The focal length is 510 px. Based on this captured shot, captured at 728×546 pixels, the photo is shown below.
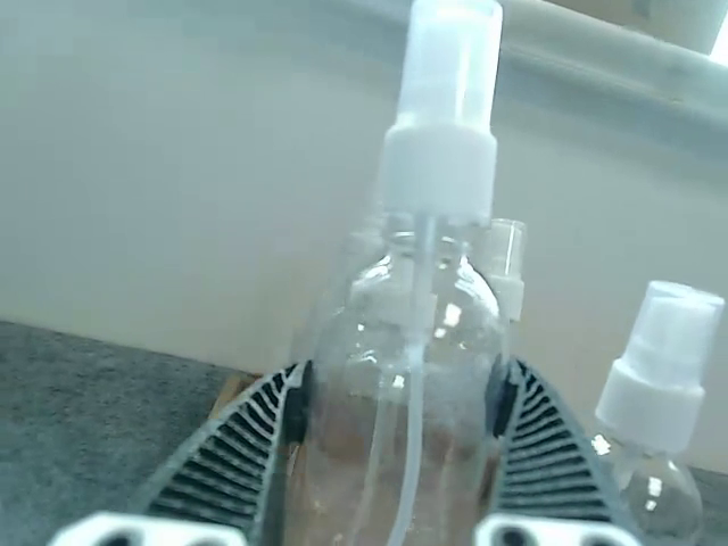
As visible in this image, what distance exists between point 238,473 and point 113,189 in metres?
0.29

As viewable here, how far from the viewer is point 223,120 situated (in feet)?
1.05

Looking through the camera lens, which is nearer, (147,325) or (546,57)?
(546,57)

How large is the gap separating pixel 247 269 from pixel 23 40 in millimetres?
188

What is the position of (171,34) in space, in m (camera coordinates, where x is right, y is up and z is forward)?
(-0.124, 0.143, 0.308)

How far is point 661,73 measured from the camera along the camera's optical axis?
305 mm

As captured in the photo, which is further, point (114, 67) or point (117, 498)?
point (114, 67)

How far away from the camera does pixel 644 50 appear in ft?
0.98

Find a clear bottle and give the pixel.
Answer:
(381,466)

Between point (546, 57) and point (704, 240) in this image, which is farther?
point (704, 240)

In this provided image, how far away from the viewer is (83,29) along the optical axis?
304 millimetres

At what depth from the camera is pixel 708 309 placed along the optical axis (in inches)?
5.15

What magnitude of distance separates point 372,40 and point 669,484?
0.28 m

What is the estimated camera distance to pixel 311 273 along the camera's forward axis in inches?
13.57

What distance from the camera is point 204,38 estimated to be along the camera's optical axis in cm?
31.0

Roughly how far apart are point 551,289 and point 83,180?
0.32 metres

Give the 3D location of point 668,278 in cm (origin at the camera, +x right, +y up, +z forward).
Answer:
(20.4, -0.3, 36.1)

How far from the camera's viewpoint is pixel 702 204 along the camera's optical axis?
1.154 feet
